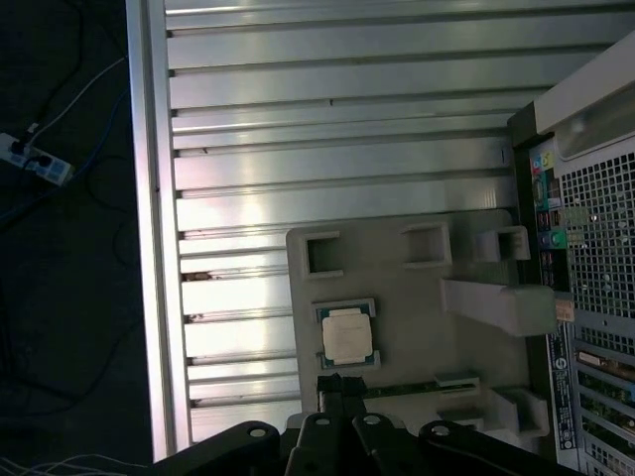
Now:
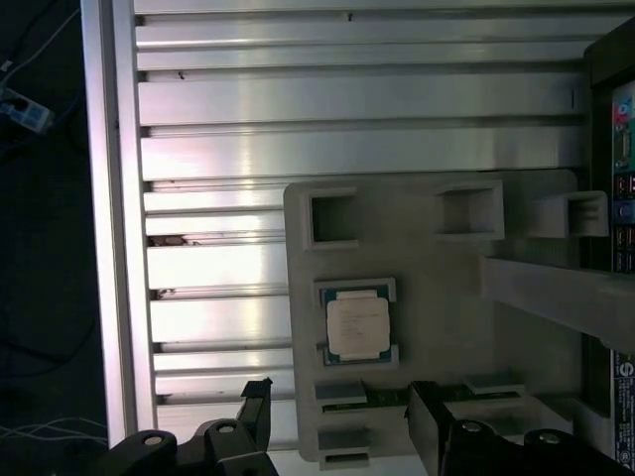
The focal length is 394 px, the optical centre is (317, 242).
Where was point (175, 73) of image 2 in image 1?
[201, 150]
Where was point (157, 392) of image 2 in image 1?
[190, 397]
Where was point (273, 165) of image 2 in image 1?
[277, 215]
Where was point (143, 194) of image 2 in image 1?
[178, 242]
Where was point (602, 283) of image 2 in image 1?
[501, 291]
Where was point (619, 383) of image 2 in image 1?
[556, 374]
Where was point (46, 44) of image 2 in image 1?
[68, 107]
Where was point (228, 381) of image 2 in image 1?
[246, 386]
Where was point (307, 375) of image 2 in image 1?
[309, 378]
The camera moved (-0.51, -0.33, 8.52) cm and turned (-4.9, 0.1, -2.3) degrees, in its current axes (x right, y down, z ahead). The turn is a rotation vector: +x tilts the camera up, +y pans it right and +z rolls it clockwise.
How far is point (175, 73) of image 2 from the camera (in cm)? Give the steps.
Match in image 1: (201, 150)
Lens distortion: small
Corrected for the turn = (201, 150) rotated by (4.9, -0.1, 2.3) degrees = (202, 109)
Shift in y = 109 − 73 = 36 px
Pixels from centre = 109 − 242 = -133 px
Depth = (focal length × move down − pixels from centre × move ahead) ÷ shift = (394 × (-0.33) − (-133) × 8.52) ÷ 36 = (-130.02 − (-1133.16)) ÷ 36 = 1003.14 ÷ 36 = 27.9 cm
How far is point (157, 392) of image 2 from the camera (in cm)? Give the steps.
Match in image 1: (190, 397)
Lens distortion: small
Corrected for the turn = (190, 397) rotated by (4.9, -0.1, 2.3) degrees = (188, 354)
Shift in y = 354 − 392 = -38 px
Pixels from centre = 354 − 242 = 112 px
Depth = (focal length × move down − pixels from centre × move ahead) ÷ shift = (394 × (-0.33) − 112 × 8.52) ÷ (-38) = (-130.02 − 954.24) ÷ (-38) = -1084.26 ÷ (-38) = 28.5 cm
